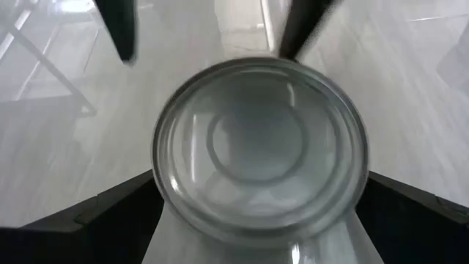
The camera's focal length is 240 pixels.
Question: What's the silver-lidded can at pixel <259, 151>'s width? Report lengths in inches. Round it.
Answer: 3 inches

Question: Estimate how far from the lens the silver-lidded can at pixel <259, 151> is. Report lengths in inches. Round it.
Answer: 4 inches

